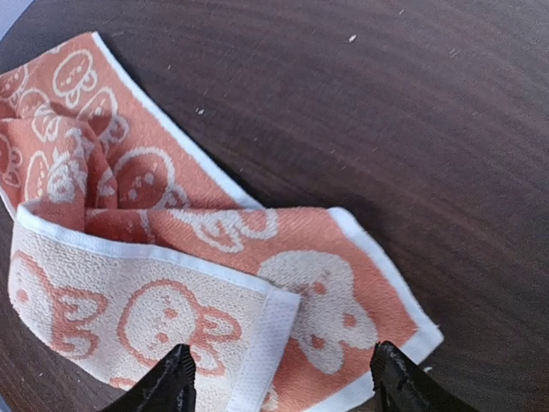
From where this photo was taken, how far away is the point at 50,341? About 85 mm.
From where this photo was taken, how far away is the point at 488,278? About 125 mm.
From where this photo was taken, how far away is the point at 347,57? About 169 mm.
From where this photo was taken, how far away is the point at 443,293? About 128 mm.
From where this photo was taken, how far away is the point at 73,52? About 200 mm.
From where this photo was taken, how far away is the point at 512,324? About 116 mm.
